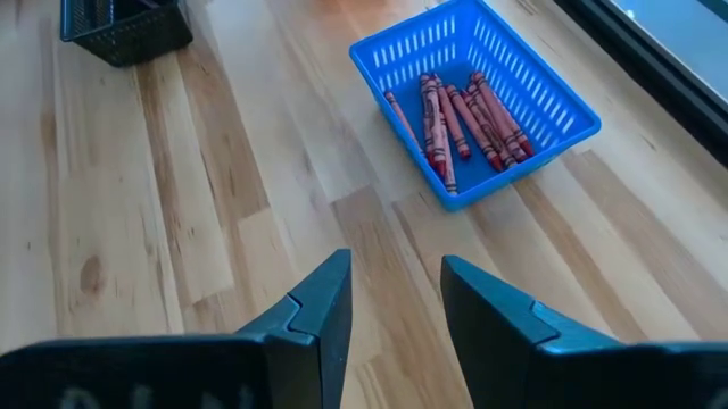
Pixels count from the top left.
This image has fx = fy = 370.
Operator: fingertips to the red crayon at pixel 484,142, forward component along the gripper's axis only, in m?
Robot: The fingertips would draw level with the red crayon at pixel 484,142 after a forward move of 0.192m.
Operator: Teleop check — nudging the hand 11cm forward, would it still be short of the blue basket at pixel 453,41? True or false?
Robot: True.
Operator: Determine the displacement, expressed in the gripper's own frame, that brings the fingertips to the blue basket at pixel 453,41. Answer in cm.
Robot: The hand-frame displacement from the fingertips to the blue basket at pixel 453,41 is 5.8cm to the right, 7.6cm up and 24.7cm forward.
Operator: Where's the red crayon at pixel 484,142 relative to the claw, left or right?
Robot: In this image, the red crayon at pixel 484,142 sits on the gripper's right.
